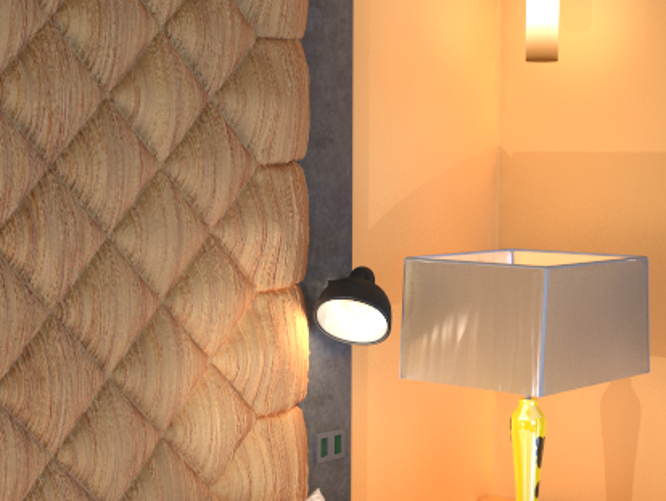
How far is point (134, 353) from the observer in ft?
9.98

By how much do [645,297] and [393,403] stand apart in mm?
736

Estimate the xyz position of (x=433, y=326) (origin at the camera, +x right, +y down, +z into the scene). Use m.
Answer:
(0.24, 0.18, 3.43)

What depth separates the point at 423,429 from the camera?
3.93 meters

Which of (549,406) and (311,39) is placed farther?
(549,406)

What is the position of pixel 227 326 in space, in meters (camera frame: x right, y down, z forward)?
(-0.24, 0.17, 3.22)

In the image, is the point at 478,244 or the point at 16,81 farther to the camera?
the point at 478,244

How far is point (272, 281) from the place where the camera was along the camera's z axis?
3332 mm

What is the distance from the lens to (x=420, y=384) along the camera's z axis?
154 inches

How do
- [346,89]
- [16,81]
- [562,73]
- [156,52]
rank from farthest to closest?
[562,73], [346,89], [156,52], [16,81]

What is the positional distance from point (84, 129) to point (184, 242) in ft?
1.12

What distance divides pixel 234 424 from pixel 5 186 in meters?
0.82

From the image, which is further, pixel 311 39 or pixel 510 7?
pixel 510 7

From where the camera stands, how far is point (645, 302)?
3564 mm

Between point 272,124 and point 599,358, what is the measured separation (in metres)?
0.96

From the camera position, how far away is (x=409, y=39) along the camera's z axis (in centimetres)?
380

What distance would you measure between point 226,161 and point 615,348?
41.8 inches

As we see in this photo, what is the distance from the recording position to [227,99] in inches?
126

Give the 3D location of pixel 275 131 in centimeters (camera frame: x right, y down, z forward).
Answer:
(-13, -28, 330)

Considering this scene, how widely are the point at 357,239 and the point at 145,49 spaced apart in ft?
2.89

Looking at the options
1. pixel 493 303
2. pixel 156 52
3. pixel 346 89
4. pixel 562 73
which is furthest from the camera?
pixel 562 73

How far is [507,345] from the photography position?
10.8 feet

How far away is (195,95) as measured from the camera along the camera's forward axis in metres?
3.11
